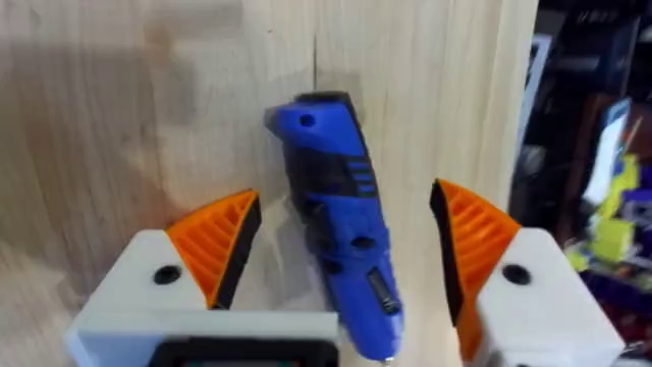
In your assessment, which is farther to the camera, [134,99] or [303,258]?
[303,258]

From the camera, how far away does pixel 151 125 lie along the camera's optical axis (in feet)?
0.55

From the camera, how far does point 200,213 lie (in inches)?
7.33

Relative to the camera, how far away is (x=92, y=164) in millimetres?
154

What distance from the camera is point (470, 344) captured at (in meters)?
0.14

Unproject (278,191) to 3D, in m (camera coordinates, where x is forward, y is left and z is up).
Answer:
(0.223, 0.031, -0.008)

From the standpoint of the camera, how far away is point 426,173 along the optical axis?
1.081 feet

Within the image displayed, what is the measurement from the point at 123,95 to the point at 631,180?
1.71 meters

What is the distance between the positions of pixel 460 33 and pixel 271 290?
25.7 cm

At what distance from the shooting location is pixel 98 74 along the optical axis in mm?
148

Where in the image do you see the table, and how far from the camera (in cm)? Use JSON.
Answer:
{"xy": [122, 112], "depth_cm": 15.7}

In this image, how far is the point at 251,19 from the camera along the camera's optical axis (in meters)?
0.19

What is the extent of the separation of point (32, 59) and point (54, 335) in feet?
0.37

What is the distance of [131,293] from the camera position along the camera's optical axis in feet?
0.46

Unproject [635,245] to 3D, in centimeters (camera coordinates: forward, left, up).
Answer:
(125.0, -102.4, -22.4)

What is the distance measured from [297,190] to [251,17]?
0.307ft

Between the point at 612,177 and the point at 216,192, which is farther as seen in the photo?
the point at 612,177

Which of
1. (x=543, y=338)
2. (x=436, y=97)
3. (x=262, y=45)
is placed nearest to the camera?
(x=543, y=338)
